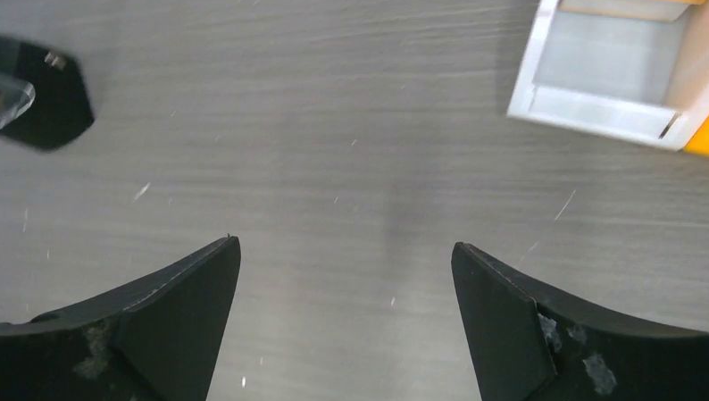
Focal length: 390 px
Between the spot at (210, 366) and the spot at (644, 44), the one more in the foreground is the spot at (210, 366).
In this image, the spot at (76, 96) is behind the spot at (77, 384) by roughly 40 cm.
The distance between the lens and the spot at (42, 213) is 48 cm.
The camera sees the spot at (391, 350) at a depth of 34 cm.
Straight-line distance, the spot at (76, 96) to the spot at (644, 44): 59 cm.
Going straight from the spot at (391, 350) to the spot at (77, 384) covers 31 cm.
